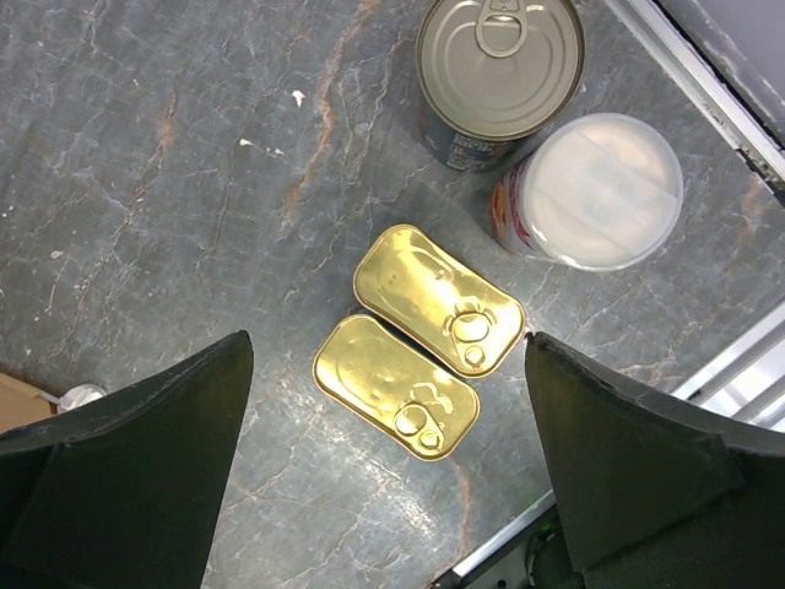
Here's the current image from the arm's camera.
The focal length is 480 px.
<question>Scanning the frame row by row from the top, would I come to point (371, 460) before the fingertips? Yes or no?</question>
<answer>No.</answer>
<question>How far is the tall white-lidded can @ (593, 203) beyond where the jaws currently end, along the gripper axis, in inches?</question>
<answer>Roughly 2.9 inches.</answer>
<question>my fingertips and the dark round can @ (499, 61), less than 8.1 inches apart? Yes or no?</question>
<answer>Yes.</answer>
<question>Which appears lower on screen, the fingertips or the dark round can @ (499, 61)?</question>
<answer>The fingertips are lower in the image.</answer>
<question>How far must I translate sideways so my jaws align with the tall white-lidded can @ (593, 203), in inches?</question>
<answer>Roughly 3.4 inches to the right for the tall white-lidded can @ (593, 203).</answer>
